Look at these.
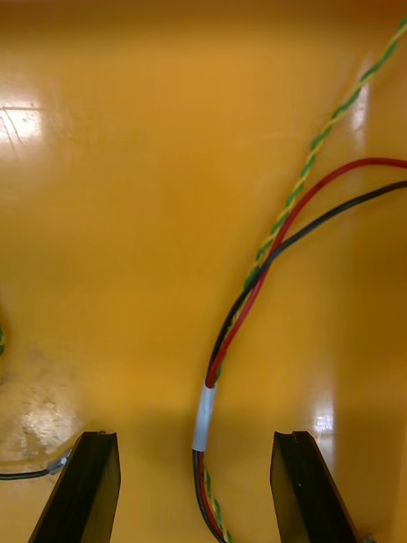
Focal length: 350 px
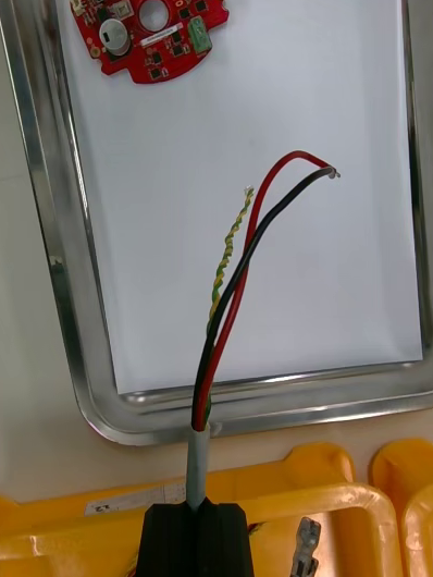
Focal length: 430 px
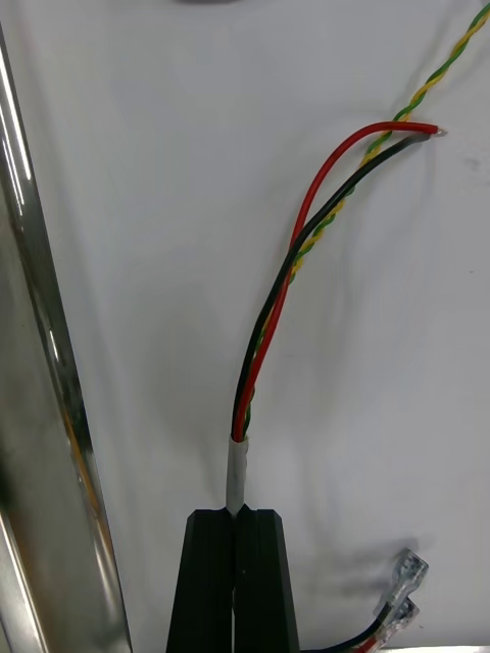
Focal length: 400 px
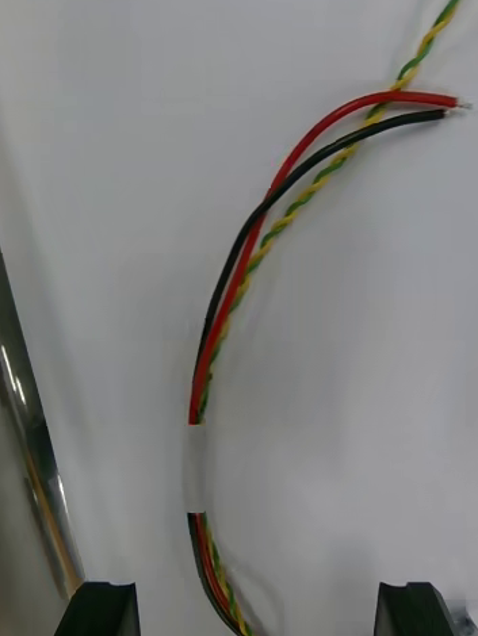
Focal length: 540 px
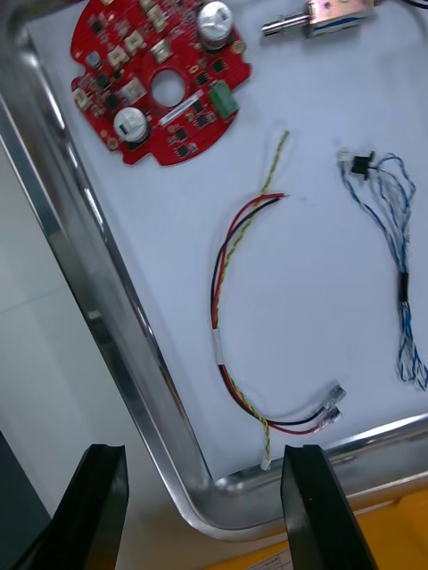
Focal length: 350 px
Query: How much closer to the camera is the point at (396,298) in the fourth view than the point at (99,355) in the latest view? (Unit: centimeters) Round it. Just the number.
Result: 11
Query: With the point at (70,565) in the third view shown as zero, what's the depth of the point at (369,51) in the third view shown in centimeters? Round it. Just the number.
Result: -2
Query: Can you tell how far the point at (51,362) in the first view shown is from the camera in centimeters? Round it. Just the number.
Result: 11
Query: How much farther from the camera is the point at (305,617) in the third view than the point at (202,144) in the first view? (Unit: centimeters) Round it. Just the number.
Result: 4
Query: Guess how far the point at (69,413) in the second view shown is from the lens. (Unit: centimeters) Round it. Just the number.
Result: 30
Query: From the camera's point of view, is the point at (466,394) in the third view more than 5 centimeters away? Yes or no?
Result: Yes.
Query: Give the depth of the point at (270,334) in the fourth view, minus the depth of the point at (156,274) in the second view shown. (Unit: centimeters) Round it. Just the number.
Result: -17
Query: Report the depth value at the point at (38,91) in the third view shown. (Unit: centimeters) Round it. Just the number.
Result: 10
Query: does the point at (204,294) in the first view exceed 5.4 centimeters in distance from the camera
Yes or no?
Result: Yes.
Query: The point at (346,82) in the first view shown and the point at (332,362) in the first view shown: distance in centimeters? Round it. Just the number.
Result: 8
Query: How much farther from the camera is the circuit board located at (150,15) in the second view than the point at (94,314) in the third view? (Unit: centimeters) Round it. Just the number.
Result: 15
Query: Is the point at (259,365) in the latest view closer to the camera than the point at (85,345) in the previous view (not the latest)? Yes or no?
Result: No.
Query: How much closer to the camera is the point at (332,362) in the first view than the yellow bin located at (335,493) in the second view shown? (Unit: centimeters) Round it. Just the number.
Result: 13
